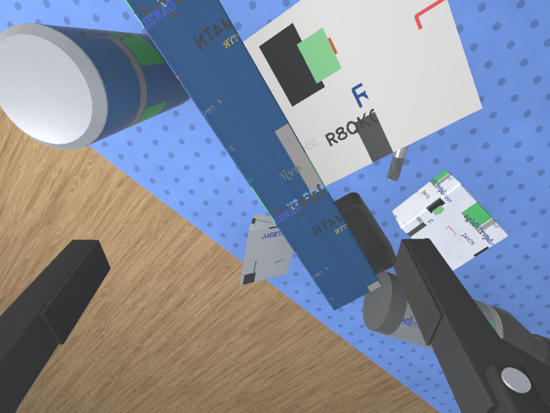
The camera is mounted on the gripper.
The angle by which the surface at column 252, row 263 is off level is 36°.
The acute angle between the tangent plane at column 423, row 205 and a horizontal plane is 89°.
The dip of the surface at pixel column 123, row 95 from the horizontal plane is 90°.
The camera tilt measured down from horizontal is 63°.
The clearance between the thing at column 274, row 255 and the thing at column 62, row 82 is 12 cm.
